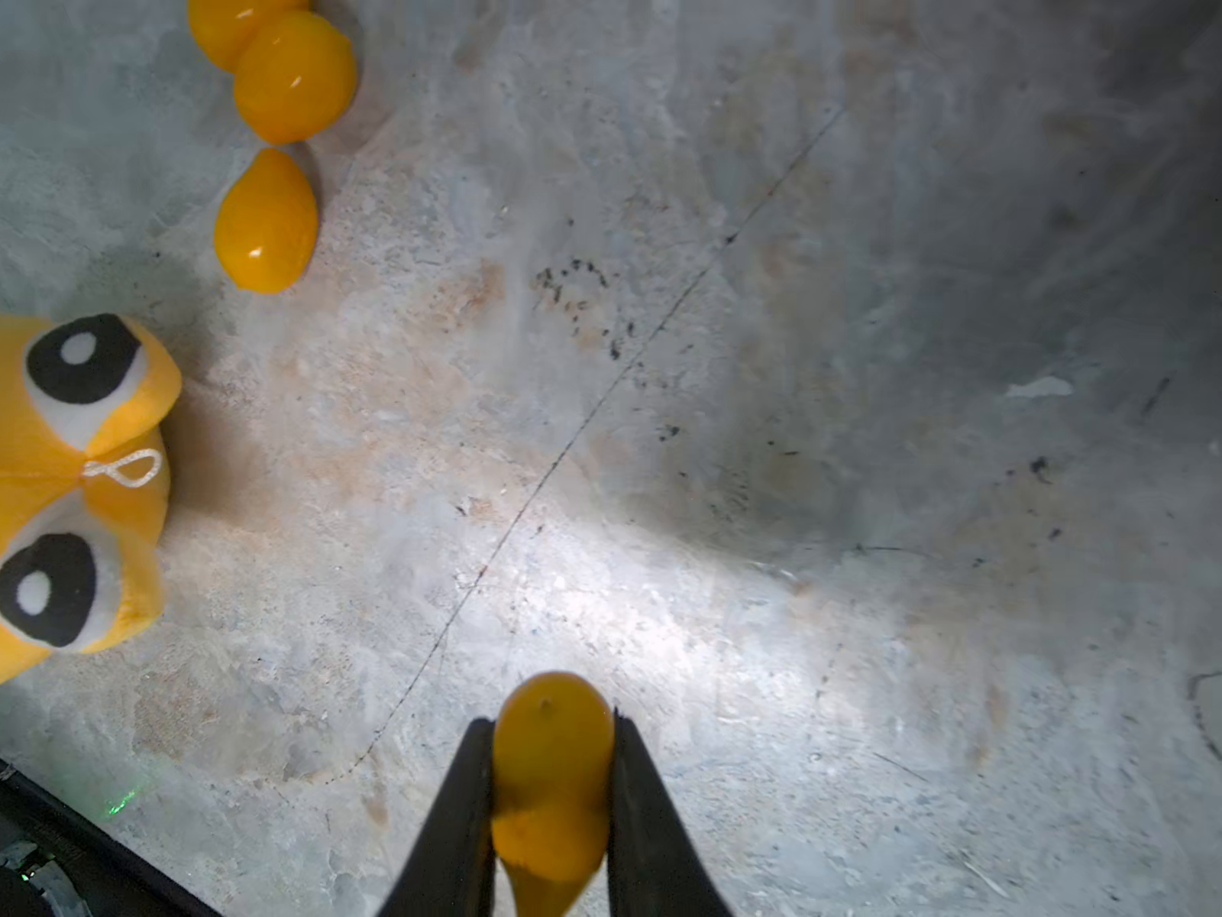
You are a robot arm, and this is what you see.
(1) How long is the small oval yellow plastic kumquat located at x=265, y=234, measured along its longest visible side?
A: 0.038 metres
B: 0.022 metres
Solution: A
(2) What's the range from the camera to the small oval yellow plastic kumquat located at x=265, y=234?
A: 0.102 metres
B: 0.151 metres
C: 0.069 metres
D: 0.223 metres
Solution: B
